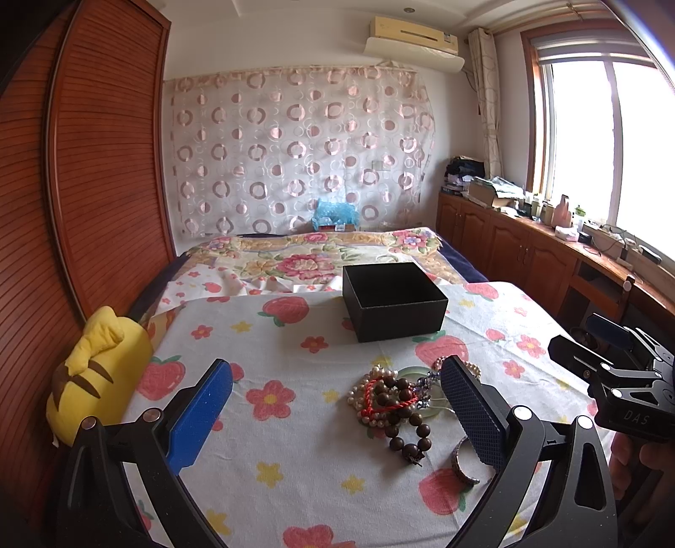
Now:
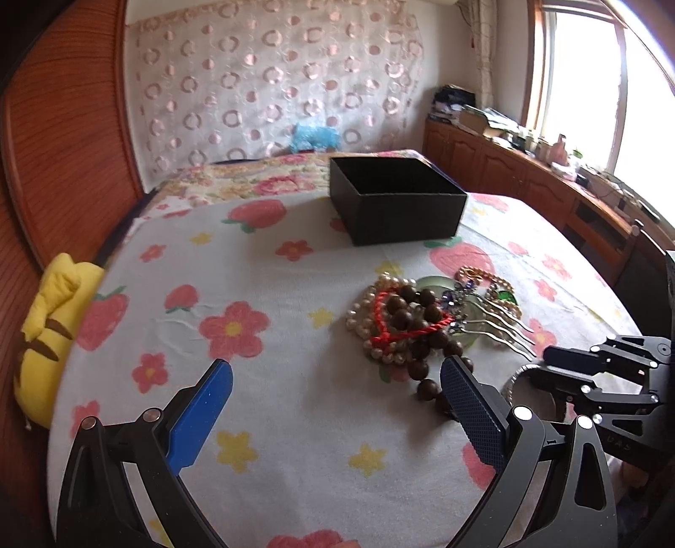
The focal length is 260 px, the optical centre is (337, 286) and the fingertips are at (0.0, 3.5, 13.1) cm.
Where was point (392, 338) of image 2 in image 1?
[376, 411]
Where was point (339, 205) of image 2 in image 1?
[349, 306]
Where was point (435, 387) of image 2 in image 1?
[402, 442]
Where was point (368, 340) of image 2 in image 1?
[359, 411]
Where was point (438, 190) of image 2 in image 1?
[424, 298]
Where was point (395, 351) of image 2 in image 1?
[378, 419]
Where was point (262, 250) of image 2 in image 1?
[290, 342]
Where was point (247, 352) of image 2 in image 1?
[280, 414]
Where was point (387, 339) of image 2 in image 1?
[371, 411]
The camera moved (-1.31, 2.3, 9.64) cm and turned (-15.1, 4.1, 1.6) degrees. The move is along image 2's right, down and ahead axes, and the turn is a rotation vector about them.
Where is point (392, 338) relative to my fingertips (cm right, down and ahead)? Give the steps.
Same point in image 1: (376, 411)
Lens distortion: small
With the camera's turn undone = (376, 411) rotated by (15.1, -4.1, -1.6) degrees = (357, 333)
Disparity in x = 357 - 392 = -35 px
Pixels from centre = 357 - 337 = 20 px
Depth = (focal length * move right - pixels from centre * move ahead) / disparity = (260 * (-1.31) - 20 * 9.64) / (-35) = (-340.6 - 192.8) / (-35) = -533.4 / (-35) = 15.2 cm
Right of the camera ~ 3.4 cm
Down from the camera ~ 3.2 cm
Offset = (right, down, depth) - fingertips = (3.4, 3.2, 15.2) - (0.0, 3.5, 13.1) = (3.4, -0.3, 2.1) cm
Between the fingers? no
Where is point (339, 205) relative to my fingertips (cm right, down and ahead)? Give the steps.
Same point in image 1: (349, 306)
Lens distortion: too large to triangulate
Depth by eye ~ 29.3 cm
Right of the camera ~ 0.2 cm
Down from the camera ~ -9.5 cm
Offset = (right, down, depth) - fingertips = (0.2, -9.5, 29.3) - (0.0, 3.5, 13.1) = (0.2, -13.0, 16.2) cm
Between the fingers? no
